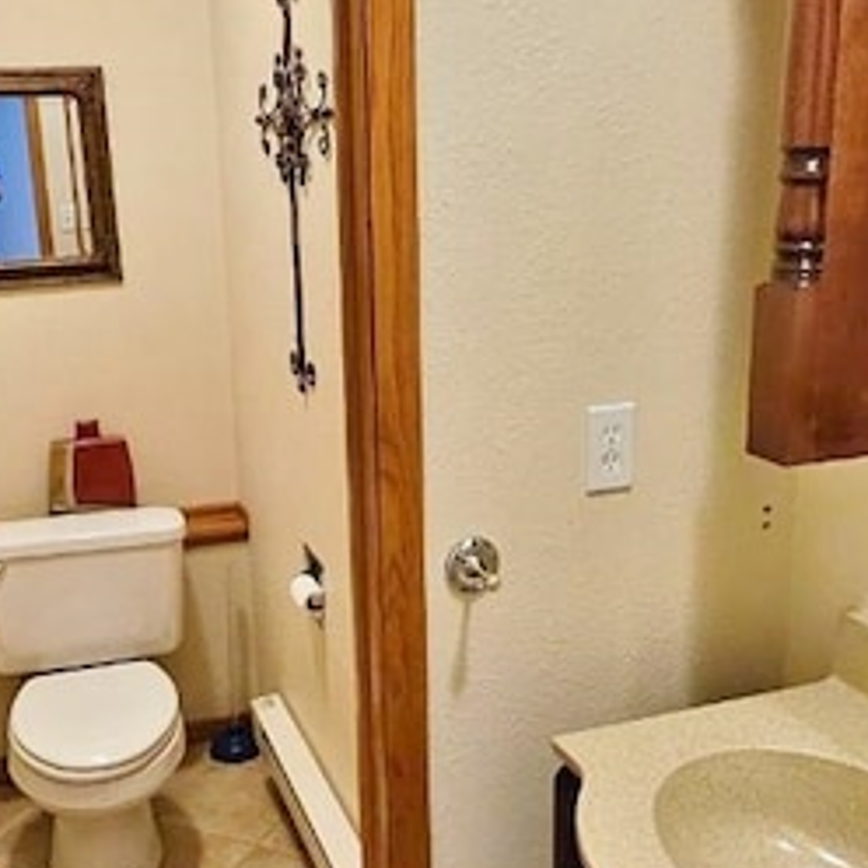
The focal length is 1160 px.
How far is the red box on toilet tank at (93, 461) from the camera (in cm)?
297.1
